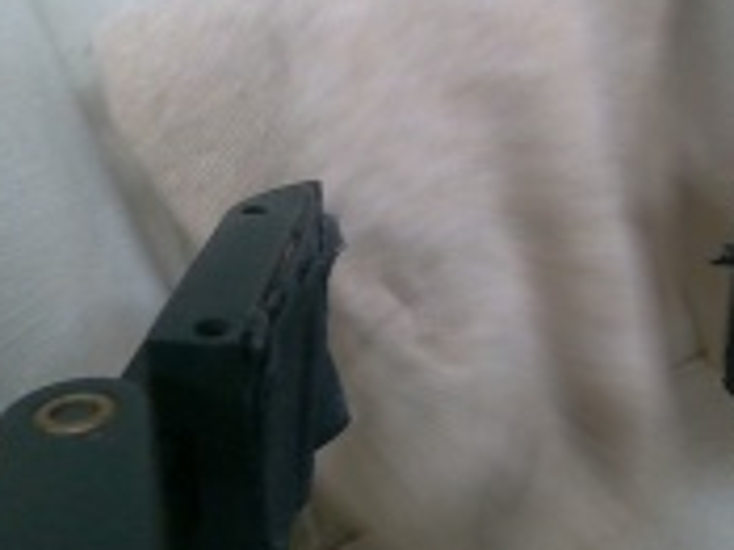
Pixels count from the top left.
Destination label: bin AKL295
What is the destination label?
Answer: Bin AKL295
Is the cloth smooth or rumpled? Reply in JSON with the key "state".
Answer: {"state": "rumpled"}
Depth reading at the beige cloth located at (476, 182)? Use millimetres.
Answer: 149 millimeters
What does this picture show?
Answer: A blurry close-up of a dark gripper finger in front of a pale, pinkish-beige cloth.
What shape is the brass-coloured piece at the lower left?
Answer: A ring
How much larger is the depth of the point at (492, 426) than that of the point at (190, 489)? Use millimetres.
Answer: 86 millimeters
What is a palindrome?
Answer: A palindrome is a word or phrase that reads the same forwards and backwards.
